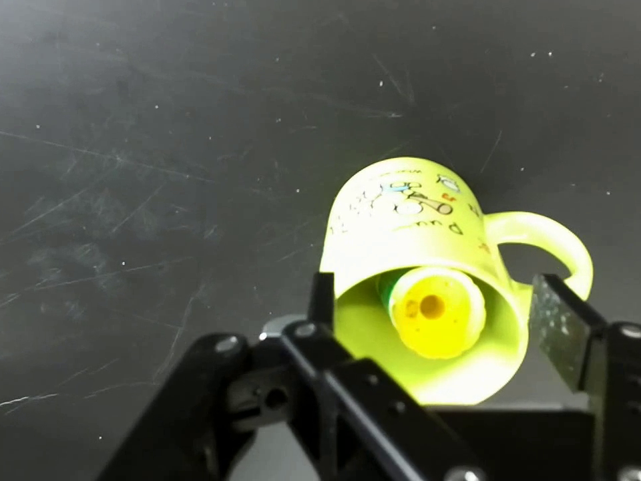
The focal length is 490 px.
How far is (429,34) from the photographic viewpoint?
0.221 metres

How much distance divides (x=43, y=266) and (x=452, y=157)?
254 millimetres

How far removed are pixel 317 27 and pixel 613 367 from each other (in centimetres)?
18.8

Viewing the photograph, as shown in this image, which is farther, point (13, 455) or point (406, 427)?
point (13, 455)

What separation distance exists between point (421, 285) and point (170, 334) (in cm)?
21.6

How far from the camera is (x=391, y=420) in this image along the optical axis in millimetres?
83

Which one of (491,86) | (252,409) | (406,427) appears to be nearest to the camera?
(406,427)

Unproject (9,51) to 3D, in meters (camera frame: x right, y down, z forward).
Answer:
(-0.148, -0.090, 0.243)

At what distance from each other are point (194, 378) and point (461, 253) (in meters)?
0.110

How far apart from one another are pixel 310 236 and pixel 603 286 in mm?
180

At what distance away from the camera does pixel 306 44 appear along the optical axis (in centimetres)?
22.9

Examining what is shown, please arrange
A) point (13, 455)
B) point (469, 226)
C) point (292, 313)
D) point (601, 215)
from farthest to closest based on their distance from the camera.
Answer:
point (13, 455) → point (292, 313) → point (601, 215) → point (469, 226)

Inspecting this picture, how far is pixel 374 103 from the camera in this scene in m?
0.240

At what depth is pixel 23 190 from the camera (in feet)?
0.931

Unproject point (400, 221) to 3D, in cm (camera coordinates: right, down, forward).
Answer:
(3.3, -0.8, 19.6)

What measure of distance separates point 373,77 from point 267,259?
0.123m

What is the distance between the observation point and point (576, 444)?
0.084 metres

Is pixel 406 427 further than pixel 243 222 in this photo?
No

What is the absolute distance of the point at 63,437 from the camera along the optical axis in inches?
16.07

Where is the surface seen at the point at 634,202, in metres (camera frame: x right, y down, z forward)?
(0.170, -0.020, 0.256)

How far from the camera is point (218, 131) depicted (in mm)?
255

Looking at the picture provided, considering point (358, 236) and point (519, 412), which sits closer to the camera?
point (519, 412)

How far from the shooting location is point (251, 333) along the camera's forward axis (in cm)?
33.0
